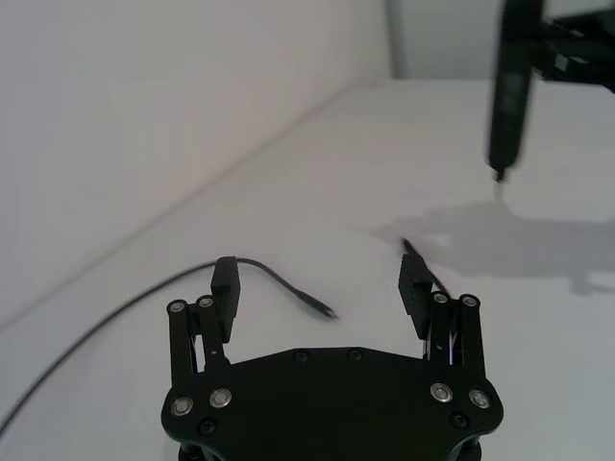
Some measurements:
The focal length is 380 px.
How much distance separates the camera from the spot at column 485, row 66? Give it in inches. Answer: Roughly 25.6 inches from the viewpoint.
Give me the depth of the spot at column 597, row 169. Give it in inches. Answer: 14.0 inches from the camera.
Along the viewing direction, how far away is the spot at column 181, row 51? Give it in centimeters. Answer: I'd estimate 46.9 centimeters.
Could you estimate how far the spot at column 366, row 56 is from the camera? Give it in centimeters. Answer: Maybe 77.9 centimeters.
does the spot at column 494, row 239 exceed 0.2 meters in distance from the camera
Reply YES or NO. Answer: YES
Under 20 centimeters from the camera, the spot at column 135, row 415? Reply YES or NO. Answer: NO
